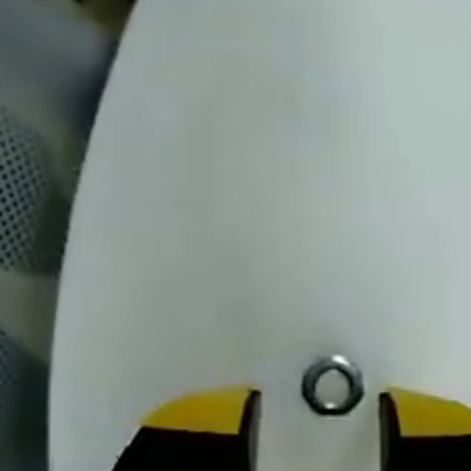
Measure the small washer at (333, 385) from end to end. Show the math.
Actual size ≈ 2.0 cm
Edge pixels: (301, 385), (364, 385)
Size in the image = 364 − 301 = 63 px
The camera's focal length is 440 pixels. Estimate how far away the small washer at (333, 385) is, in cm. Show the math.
Distance from the camera = focal length × actual size / size in the image = 440 × 2.0 / 63 = 14.0 cm
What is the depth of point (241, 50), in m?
0.174
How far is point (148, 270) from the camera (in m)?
0.146
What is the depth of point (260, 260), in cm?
14.6
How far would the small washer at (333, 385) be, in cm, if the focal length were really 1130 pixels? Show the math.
Distance from the camera = focal length × actual size / size in the image = 1130 × 2.0 / 63 = 35.9 cm
